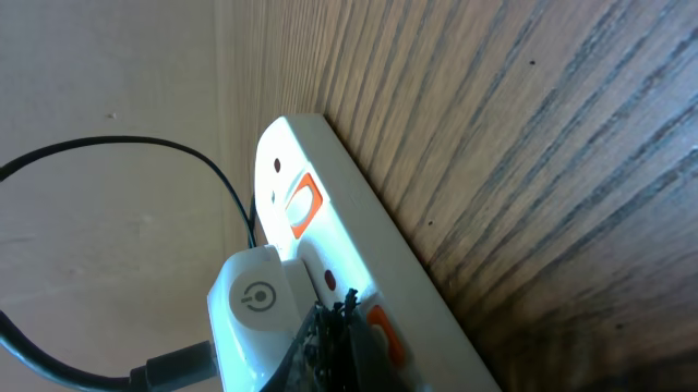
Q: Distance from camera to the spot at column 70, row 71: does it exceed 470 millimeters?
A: No.
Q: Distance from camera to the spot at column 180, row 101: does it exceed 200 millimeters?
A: Yes.
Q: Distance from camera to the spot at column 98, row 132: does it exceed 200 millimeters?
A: Yes.
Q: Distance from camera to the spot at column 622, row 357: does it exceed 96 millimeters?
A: No.
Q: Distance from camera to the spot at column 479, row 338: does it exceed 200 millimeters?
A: No.
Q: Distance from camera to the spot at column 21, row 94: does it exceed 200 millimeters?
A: Yes.
